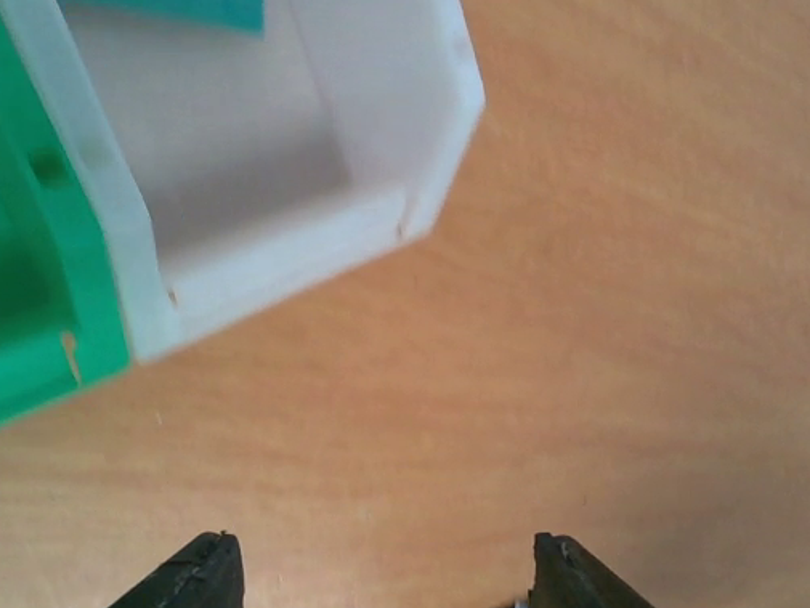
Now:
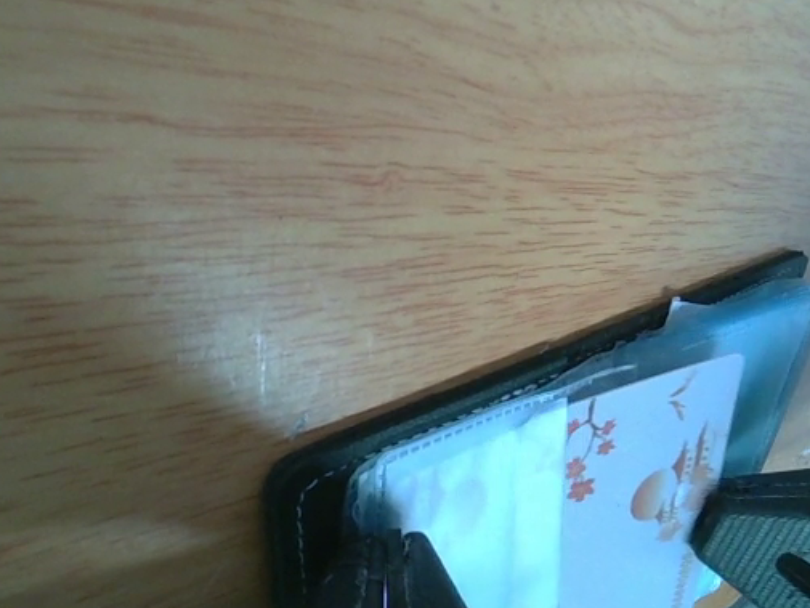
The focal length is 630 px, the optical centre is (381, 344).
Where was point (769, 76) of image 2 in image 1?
[549, 520]
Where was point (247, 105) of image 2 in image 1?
[370, 559]
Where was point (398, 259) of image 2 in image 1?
[405, 593]
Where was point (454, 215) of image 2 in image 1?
[422, 580]
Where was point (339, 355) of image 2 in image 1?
out of view
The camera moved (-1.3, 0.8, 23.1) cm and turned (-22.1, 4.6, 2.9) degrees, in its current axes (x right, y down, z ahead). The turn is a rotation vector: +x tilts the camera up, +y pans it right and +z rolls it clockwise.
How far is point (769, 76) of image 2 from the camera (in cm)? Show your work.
In image 1: (549, 520)
Lens distortion: small
With the camera's turn undone = (549, 520) rotated by (22.1, -4.6, -2.9) degrees = (494, 264)
Disparity in x = 494 - 769 = -275 px
Pixels from centre = 494 - 381 = 113 px
Depth = (focal length * move right - pixels from centre * move ahead) / disparity = (630 * (-1.3) - 113 * 23.1) / (-275) = (-819 - 2610.3) / (-275) = -3429.3 / (-275) = 12.5 cm
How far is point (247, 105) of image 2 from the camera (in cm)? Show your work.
In image 1: (370, 559)
Lens distortion: small
With the camera's turn undone = (370, 559) rotated by (22.1, -4.6, -2.9) degrees = (325, 310)
Disparity in y = 310 - 105 = 205 px
Pixels from centre = 310 - 344 = -34 px
Depth = (focal length * move down - pixels from centre * move ahead) / disparity = (630 * 0.8 - (-34) * 23.1) / 205 = (504 - (-785.4)) / 205 = 1289.4 / 205 = 6.3 cm
